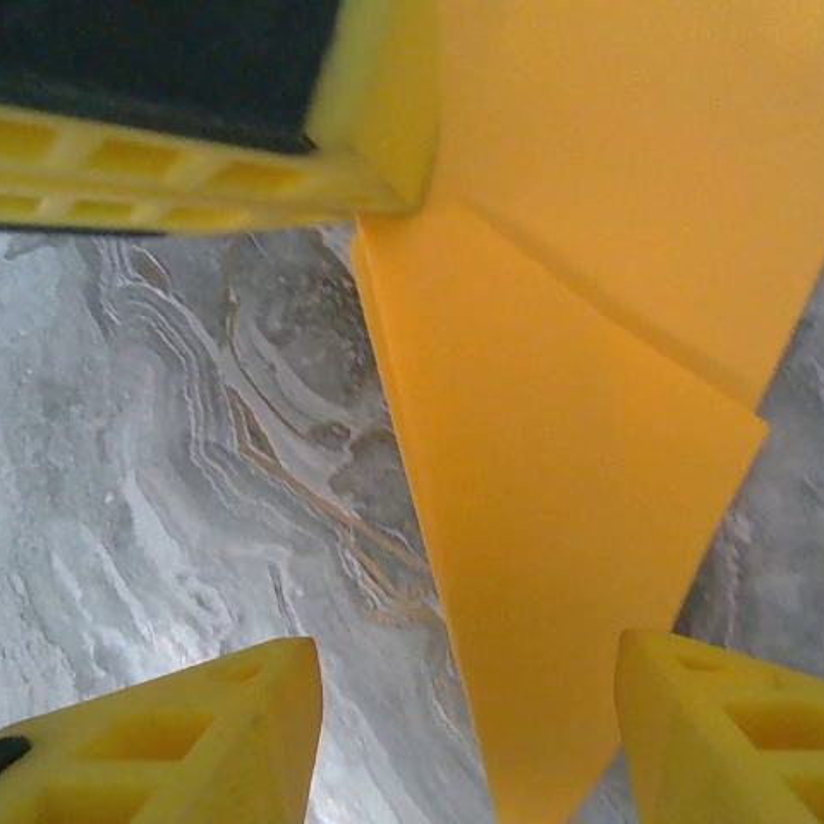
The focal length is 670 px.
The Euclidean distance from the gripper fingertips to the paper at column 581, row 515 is 2.8 centimeters.
